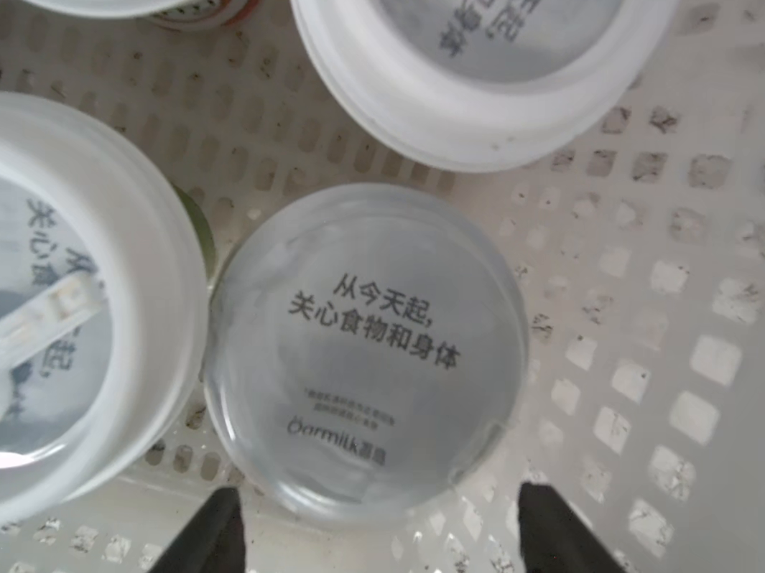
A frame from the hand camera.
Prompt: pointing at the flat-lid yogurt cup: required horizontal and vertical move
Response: left by 0.1 inches, up by 0.8 inches

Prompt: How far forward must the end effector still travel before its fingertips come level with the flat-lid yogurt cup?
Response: 0.9 inches

